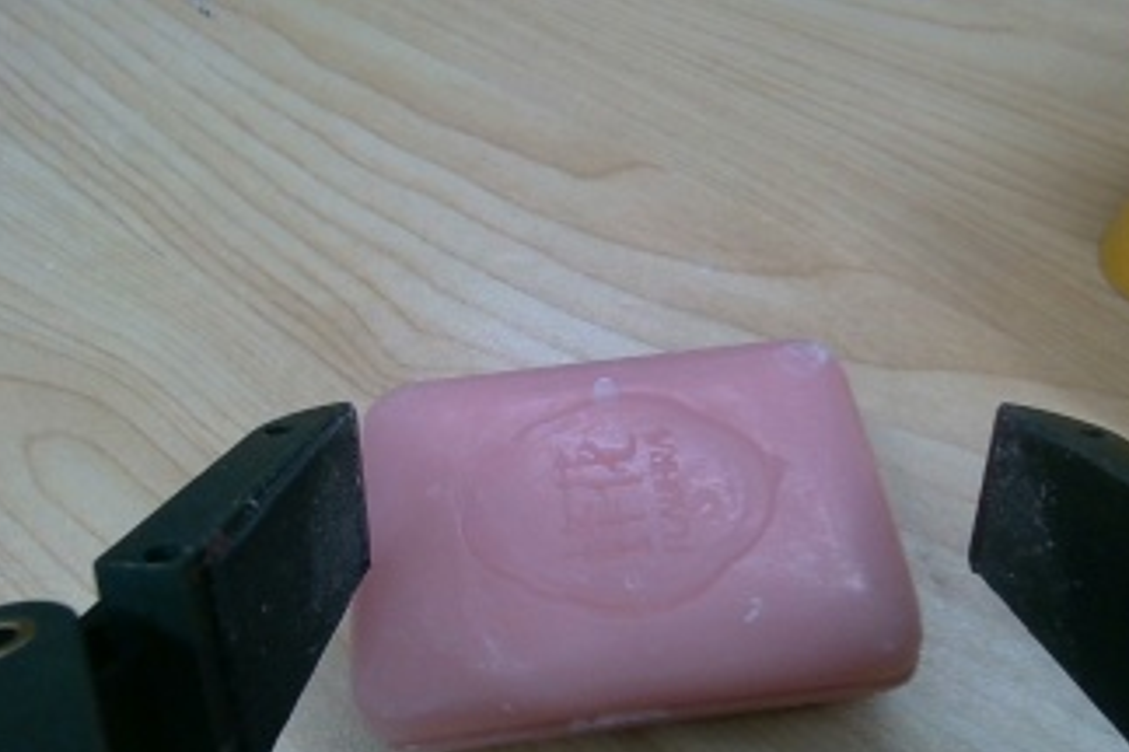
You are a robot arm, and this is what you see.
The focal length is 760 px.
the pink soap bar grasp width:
2.8 inches
